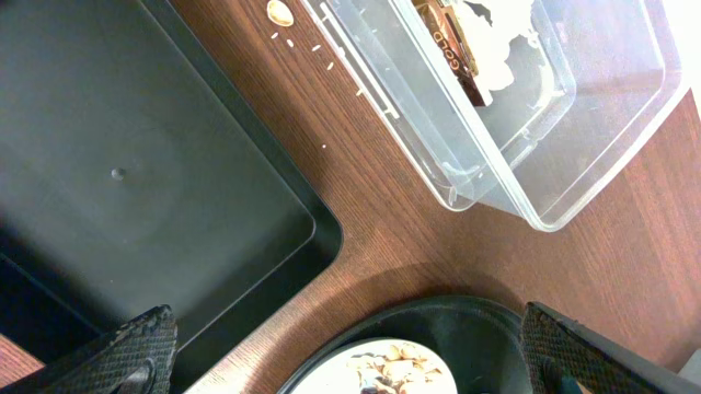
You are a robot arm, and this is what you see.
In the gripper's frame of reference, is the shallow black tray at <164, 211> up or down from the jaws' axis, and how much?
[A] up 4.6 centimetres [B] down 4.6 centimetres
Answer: [B]
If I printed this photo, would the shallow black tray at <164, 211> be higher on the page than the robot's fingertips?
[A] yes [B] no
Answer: [A]
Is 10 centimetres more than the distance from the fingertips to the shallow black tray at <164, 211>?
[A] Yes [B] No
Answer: [B]
